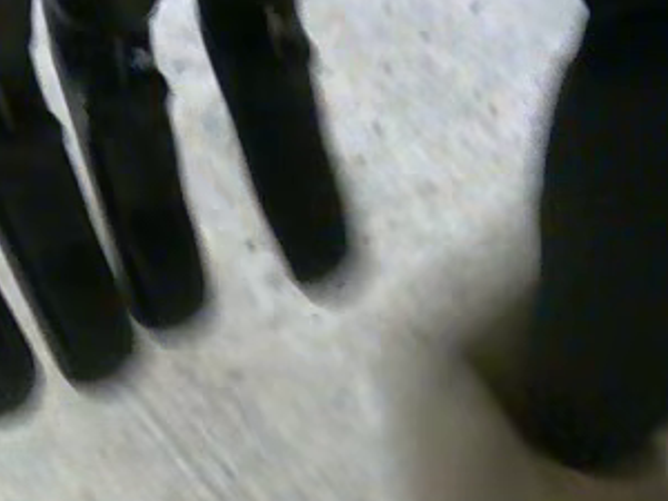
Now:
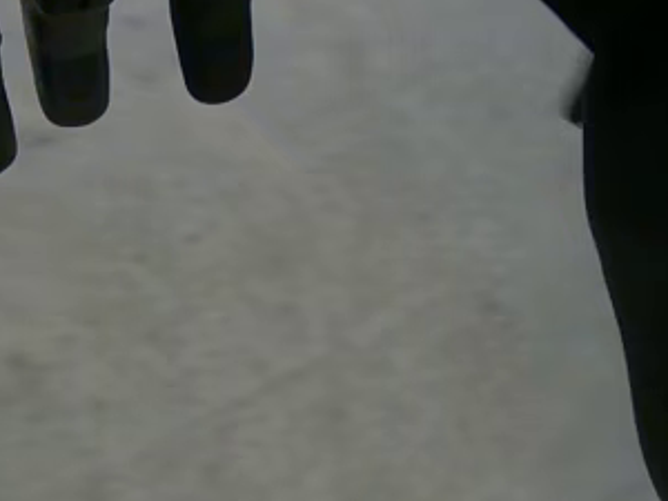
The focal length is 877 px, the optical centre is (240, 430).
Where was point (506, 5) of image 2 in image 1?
out of view
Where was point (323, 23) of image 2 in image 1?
out of view
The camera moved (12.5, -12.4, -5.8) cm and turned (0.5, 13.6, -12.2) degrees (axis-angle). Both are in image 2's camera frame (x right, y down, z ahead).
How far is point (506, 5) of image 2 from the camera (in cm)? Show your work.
In image 1: out of view, so can't triangulate
Depth by eye ≈ 109.1 cm
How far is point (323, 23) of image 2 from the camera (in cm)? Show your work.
In image 1: out of view, so can't triangulate
Depth by eye ≈ 91.7 cm
